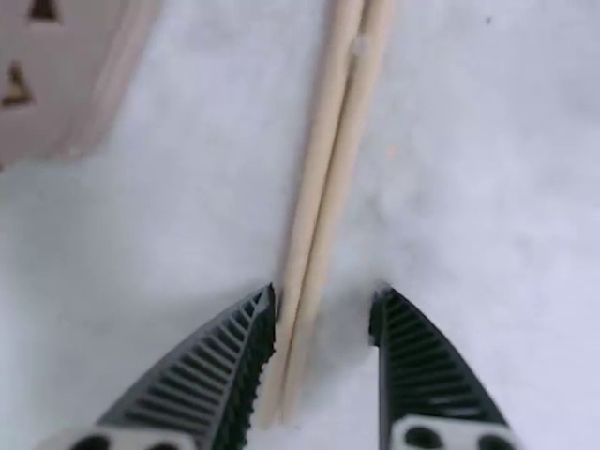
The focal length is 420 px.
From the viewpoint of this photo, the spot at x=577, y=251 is 119 mm away.
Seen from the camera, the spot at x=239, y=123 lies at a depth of 111 mm.
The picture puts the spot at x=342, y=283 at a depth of 127 mm.
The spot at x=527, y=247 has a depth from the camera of 120 mm.
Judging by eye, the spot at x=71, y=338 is 138 mm from the camera.
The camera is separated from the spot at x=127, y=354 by 139 mm.
